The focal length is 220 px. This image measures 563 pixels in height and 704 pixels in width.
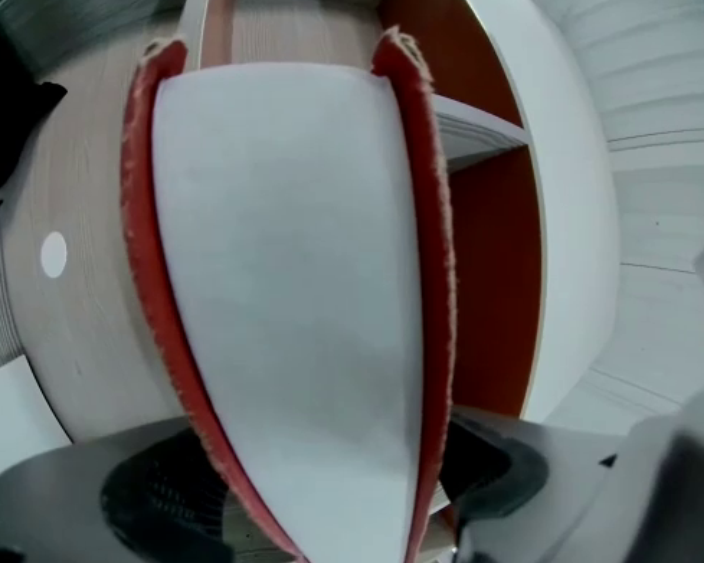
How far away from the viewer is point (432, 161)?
2.66 inches

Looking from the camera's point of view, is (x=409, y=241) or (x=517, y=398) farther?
(x=517, y=398)

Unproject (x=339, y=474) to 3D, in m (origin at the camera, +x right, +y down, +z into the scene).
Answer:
(-0.004, 0.084, 0.074)

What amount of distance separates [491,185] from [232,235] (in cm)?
19.9

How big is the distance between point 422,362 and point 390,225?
0.168 feet

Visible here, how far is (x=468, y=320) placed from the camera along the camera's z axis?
217mm

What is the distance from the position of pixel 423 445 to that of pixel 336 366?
59 mm

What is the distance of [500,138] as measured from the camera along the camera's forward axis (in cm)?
12.7

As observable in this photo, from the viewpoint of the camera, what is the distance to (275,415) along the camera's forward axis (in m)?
0.067

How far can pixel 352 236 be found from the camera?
0.220ft

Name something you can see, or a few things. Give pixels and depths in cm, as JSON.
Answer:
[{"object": "book", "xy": [288, 288], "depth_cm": 6.5}]

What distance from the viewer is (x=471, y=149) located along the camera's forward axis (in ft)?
0.510

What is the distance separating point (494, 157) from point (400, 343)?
0.179 m

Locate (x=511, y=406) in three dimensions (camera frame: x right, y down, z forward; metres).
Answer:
(0.163, 0.122, 0.171)

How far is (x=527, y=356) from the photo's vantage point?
0.518ft

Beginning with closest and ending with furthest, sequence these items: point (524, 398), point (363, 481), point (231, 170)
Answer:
1. point (231, 170)
2. point (363, 481)
3. point (524, 398)

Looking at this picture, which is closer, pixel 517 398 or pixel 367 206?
pixel 367 206

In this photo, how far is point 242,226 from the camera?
0.060m
